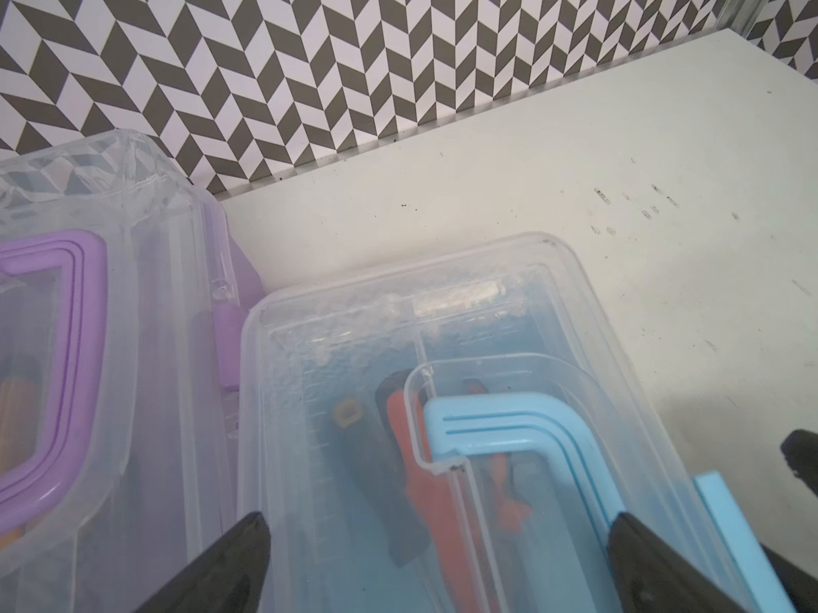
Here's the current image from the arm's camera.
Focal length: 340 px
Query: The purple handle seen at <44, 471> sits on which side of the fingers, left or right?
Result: Left
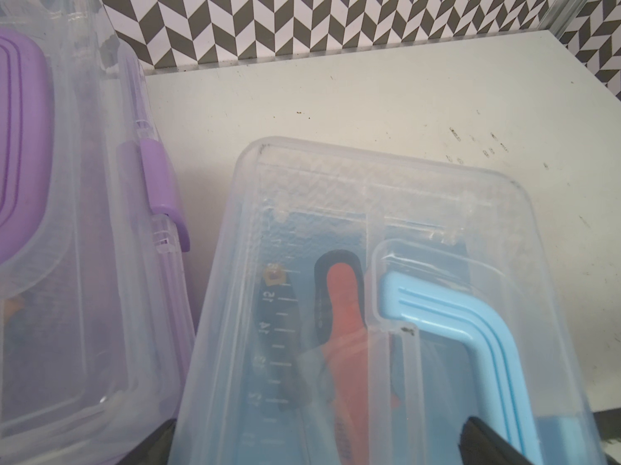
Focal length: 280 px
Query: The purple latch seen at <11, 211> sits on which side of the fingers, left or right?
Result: Left
